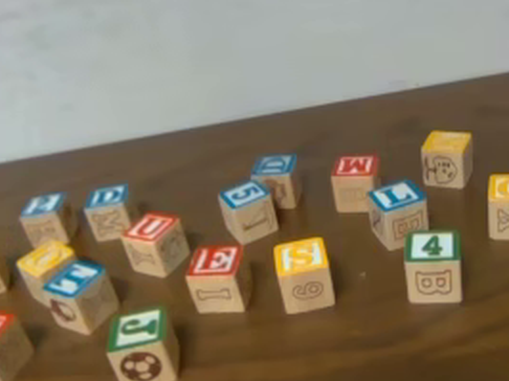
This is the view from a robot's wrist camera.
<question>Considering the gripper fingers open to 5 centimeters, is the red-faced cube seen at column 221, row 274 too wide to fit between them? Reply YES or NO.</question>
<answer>NO</answer>
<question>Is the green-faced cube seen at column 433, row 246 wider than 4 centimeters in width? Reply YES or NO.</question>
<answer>NO</answer>
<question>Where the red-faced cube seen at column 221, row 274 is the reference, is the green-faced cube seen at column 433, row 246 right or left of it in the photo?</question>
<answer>right</answer>
